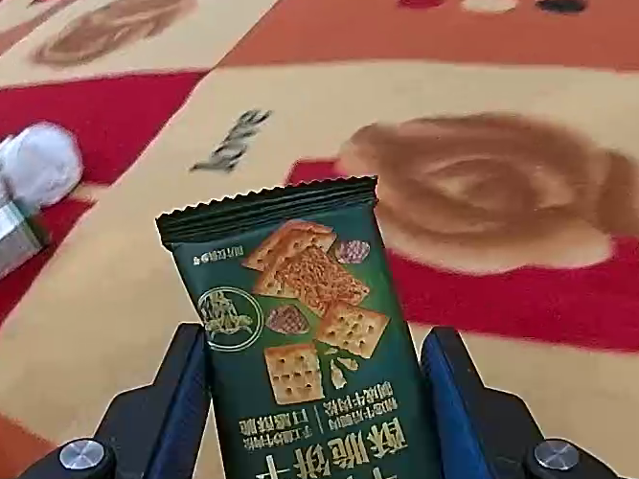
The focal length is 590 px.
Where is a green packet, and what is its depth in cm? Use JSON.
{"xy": [321, 404], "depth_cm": 10.5}
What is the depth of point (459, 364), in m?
0.103
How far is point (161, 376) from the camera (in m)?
0.099
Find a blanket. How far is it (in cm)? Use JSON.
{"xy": [493, 50], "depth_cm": 33.3}
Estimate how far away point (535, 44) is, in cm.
33.0
